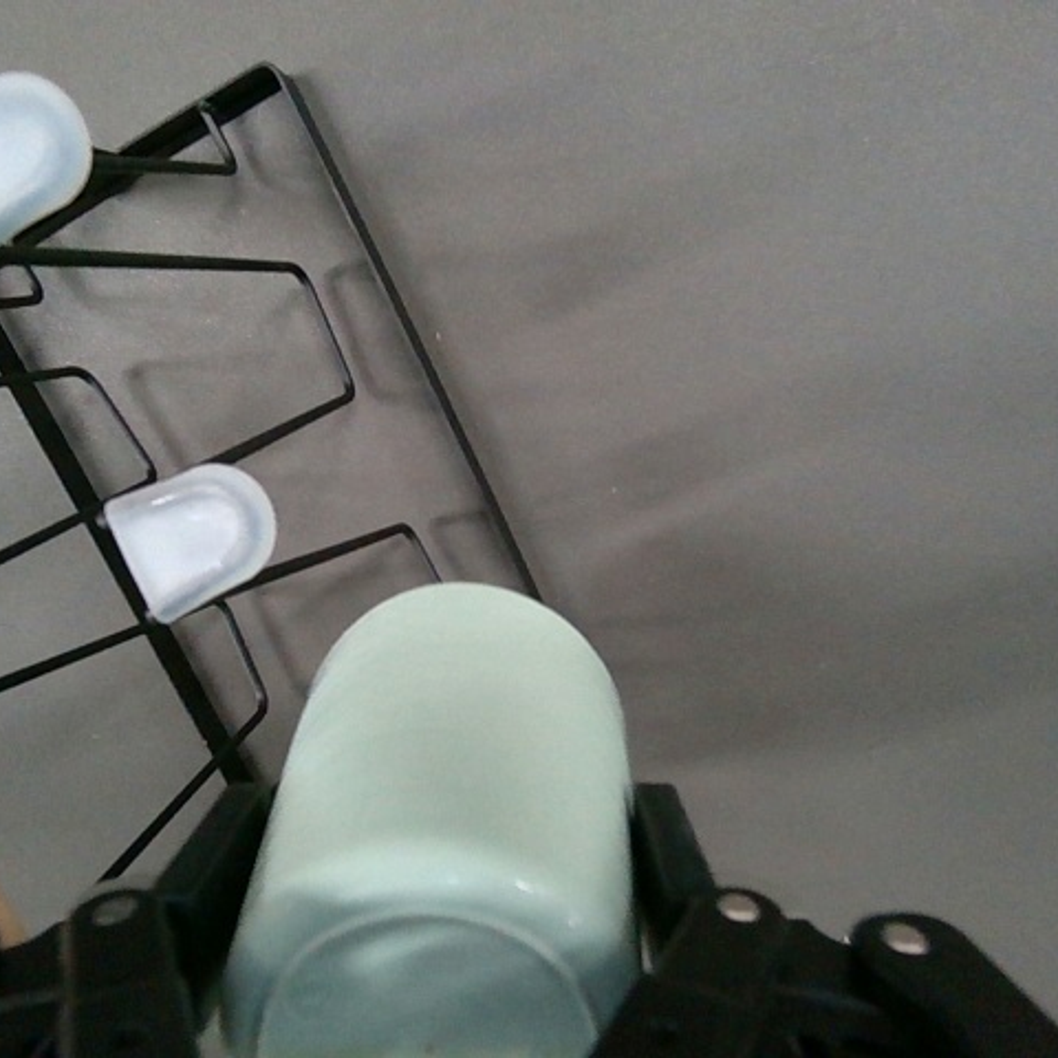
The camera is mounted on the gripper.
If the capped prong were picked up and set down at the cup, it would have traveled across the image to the right.
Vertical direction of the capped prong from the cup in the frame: up
